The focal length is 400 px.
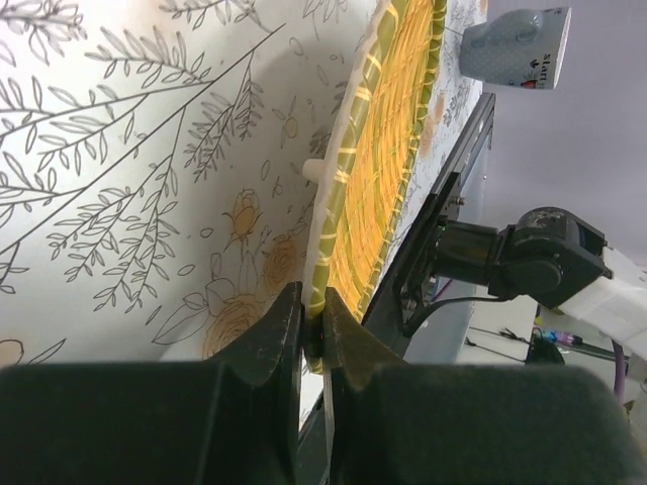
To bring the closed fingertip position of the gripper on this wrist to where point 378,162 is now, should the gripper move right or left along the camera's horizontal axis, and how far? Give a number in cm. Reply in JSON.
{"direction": "right", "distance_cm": 3.3}

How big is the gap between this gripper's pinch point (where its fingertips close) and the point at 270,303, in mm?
47

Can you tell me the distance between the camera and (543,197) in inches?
25.31

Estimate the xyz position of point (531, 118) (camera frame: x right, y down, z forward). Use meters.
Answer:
(0.316, -0.187, 0.575)

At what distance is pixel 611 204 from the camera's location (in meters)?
0.595

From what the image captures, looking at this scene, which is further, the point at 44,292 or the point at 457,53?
the point at 457,53

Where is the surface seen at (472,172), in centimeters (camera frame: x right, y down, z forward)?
(22.5, -10.6, 56.5)

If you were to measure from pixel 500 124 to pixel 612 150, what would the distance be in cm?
15.1

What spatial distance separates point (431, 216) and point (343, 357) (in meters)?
0.358

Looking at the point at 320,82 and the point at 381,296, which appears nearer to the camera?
the point at 320,82

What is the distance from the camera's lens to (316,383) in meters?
0.255

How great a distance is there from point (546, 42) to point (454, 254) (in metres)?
0.203

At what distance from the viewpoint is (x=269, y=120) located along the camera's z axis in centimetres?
16.4

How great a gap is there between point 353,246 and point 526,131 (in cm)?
53.1

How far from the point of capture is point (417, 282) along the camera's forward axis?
39.5 centimetres

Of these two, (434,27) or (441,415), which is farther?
(434,27)

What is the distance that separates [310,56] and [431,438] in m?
0.181

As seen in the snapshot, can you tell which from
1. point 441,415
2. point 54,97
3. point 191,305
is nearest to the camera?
point 441,415

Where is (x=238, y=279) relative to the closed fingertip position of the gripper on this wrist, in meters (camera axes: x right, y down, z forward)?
(-0.031, -0.004, 0.017)

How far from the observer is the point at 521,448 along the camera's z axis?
0.096 ft

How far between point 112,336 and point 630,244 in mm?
748

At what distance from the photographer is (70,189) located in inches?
3.99

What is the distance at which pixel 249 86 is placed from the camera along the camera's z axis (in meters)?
0.150

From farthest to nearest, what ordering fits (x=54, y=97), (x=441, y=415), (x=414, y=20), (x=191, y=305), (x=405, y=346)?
(x=405, y=346) → (x=414, y=20) → (x=191, y=305) → (x=54, y=97) → (x=441, y=415)

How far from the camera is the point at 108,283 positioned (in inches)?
4.56

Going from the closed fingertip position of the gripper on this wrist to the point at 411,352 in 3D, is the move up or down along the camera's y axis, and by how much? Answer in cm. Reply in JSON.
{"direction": "down", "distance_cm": 10.7}

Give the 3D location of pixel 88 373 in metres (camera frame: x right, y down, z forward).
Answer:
(-0.019, 0.011, 0.033)
